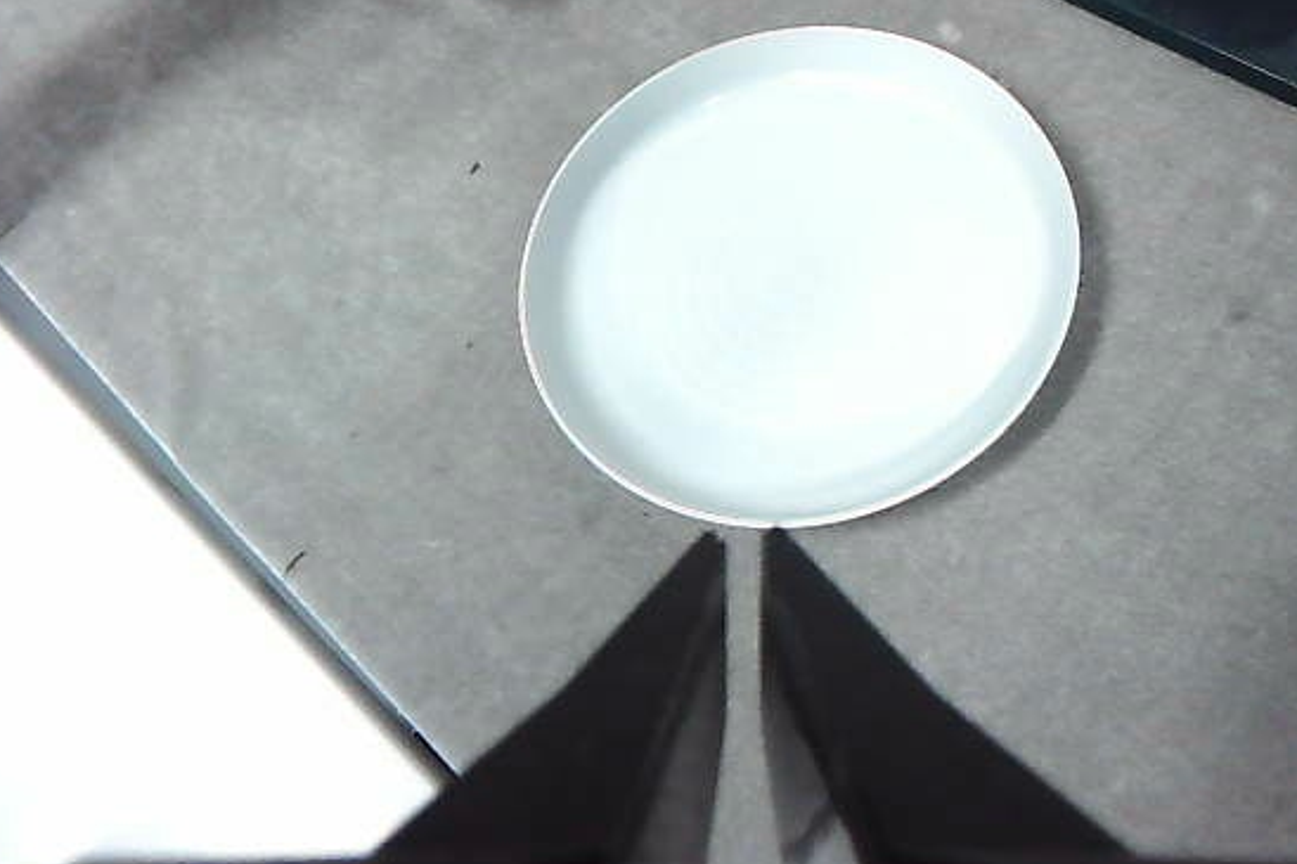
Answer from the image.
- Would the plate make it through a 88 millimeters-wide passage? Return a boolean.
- false
